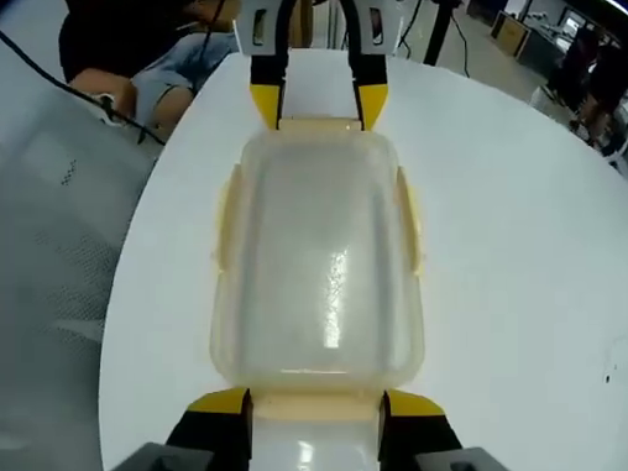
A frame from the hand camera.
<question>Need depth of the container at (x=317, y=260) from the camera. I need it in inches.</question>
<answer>6.4 in</answer>
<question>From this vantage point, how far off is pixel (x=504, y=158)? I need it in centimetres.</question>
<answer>25.7 cm</answer>
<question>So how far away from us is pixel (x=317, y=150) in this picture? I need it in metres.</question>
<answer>0.199 m</answer>
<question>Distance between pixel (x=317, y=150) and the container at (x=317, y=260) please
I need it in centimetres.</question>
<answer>9.1 cm</answer>
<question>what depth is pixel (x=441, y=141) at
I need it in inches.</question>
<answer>10.2 in</answer>
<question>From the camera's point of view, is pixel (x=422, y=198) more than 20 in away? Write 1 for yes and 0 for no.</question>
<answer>0</answer>
